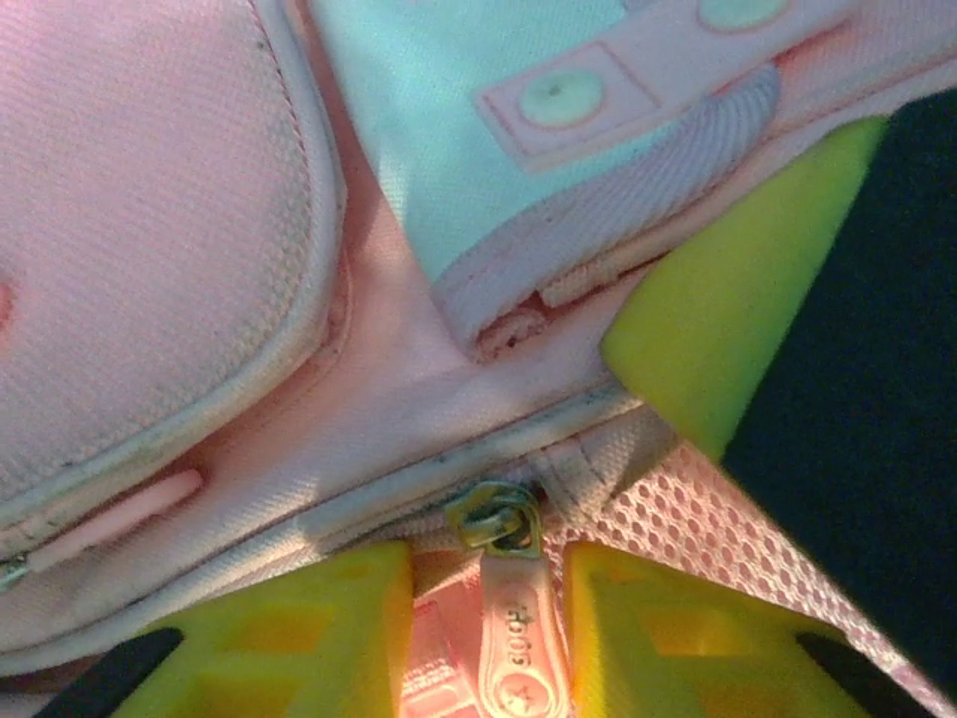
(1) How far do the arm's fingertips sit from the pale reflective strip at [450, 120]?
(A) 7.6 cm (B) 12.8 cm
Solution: A
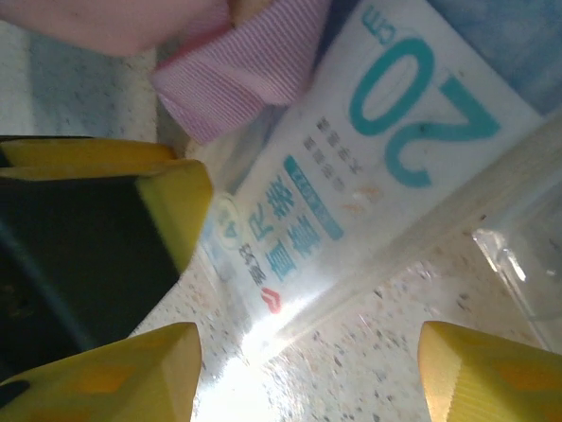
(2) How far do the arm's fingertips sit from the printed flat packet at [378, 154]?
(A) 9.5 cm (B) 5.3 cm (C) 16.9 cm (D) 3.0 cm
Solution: B
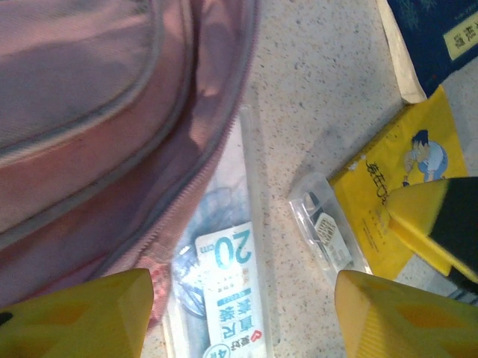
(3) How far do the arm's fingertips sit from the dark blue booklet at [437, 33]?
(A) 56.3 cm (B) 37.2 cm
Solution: B
